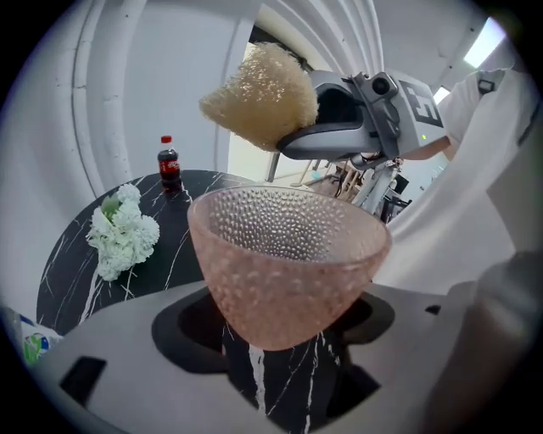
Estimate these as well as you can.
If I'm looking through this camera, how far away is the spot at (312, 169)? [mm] It's 3010 millimetres away.
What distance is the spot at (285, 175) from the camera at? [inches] The spot at (285, 175) sits about 89.8 inches away.
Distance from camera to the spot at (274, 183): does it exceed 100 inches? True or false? False
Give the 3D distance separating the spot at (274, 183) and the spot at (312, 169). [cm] 157.3 centimetres
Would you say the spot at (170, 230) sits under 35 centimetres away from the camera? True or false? True
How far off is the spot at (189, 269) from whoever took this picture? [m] The spot at (189, 269) sits about 0.195 metres away.
